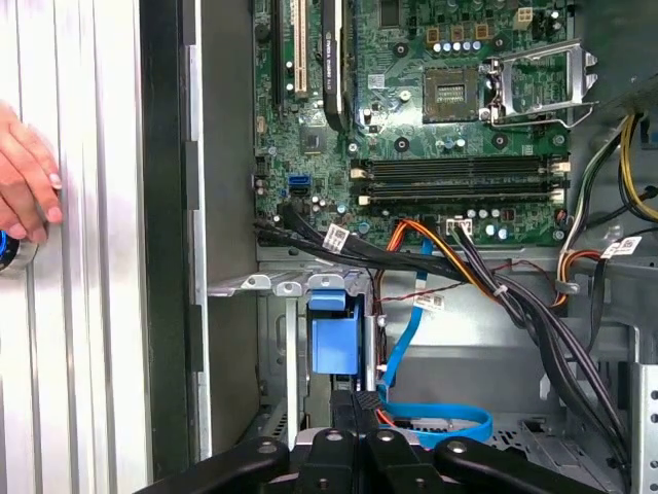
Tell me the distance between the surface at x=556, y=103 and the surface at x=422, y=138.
9.7 cm.

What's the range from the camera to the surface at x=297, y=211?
28.6 cm.

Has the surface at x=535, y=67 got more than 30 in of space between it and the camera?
No.

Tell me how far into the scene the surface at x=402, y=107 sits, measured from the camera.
32.5 cm.

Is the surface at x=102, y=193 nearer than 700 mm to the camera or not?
Yes.

